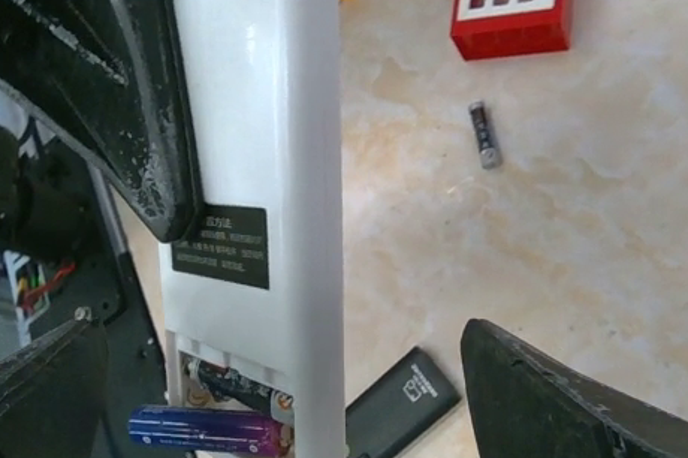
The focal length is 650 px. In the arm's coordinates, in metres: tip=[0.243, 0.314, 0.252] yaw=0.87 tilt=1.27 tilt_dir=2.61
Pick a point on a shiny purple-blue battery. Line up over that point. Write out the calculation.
Shiny purple-blue battery: pixel (208, 430)
Spot straight below the gripper: (279, 334)
Gap right in the image ≈ -0.020 m
Gap up in the image ≈ -0.021 m
Image right, in the arm's axes = (cos(yaw), sin(yaw)) = (cos(0.87), sin(0.87)) = (0.645, 0.764)
Image up, in the arm's axes = (-sin(yaw), cos(yaw)) = (-0.764, 0.645)
Move = gap right * image right + gap up * image up = -0.020 * (0.645, 0.764) + (-0.021) * (-0.764, 0.645) = (0.003, -0.029) m
Target = tip + move = (0.243, 0.314) + (0.003, -0.029) = (0.246, 0.285) m
Length of the move = sqrt(0.003^2 + (-0.029)^2) = 0.029 m
Already lined up (within 0.02 m)? 0.029 >= 0.02, so no
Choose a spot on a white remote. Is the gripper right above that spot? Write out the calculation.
White remote: pixel (262, 77)
Spot straight below the gripper: (279, 334)
Gap right in the image ≈ 0.017 m (as if seen from straight overhead; perspective puts the point's pixel left of the landing spot)
Gap up in the image ≈ 0.040 m
Image right, in the arm's axes = (cos(yaw), sin(yaw)) = (cos(0.87), sin(0.87)) = (0.645, 0.764)
Image up, in the arm's axes = (-sin(yaw), cos(yaw)) = (-0.764, 0.645)
Move = gap right * image right + gap up * image up = 0.017 * (0.645, 0.764) + 0.040 * (-0.764, 0.645) = (-0.020, 0.039) m
Target = tip + move = (0.243, 0.314) + (-0.020, 0.039) = (0.223, 0.353) m
Length of the move = sqrt((-0.020)^2 + 0.039^2) = 0.044 m
Lined up (within 0.02 m)? 0.044 >= 0.02, so no
